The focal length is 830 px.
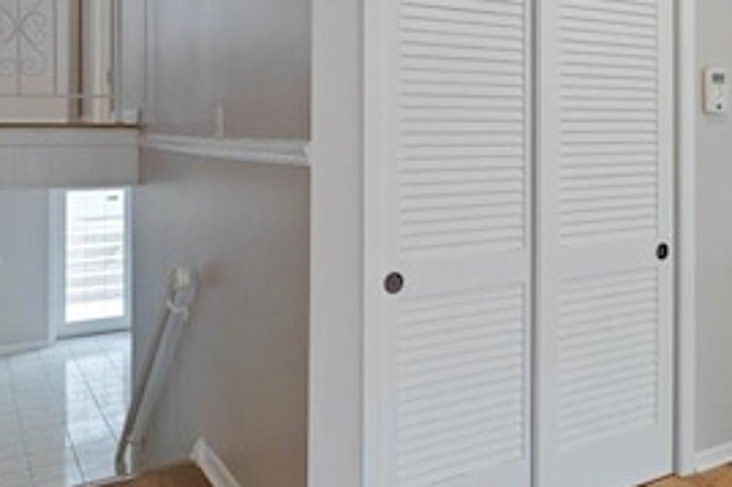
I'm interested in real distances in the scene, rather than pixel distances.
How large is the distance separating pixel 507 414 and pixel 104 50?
3866 millimetres

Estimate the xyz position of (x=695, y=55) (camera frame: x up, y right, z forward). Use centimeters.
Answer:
(72, 126, 296)

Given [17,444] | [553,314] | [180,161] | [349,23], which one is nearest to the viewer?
[349,23]

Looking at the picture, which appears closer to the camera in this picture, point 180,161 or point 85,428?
point 180,161

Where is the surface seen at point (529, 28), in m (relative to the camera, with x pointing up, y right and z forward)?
(0.71, 0.54, 2.63)

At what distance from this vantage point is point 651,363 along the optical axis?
3.02 metres

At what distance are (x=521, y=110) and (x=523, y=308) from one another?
662 millimetres

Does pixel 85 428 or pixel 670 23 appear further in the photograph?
pixel 85 428

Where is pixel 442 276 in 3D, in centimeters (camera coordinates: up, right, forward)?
(-10, 25, 259)

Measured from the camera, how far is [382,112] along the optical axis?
2.42m

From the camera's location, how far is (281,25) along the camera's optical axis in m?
2.54

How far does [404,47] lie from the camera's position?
96.6 inches

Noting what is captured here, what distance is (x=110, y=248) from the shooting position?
864 cm

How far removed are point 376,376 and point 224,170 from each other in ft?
3.53

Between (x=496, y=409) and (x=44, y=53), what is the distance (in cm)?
550

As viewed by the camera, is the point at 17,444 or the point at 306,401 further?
the point at 17,444

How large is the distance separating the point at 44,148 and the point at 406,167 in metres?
2.51

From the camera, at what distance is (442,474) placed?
105 inches

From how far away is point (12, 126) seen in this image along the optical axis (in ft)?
14.0

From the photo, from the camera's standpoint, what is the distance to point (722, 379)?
10.4ft

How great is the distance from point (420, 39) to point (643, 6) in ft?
3.10

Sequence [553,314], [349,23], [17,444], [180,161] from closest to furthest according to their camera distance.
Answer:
[349,23], [553,314], [180,161], [17,444]

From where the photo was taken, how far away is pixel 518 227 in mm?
2705
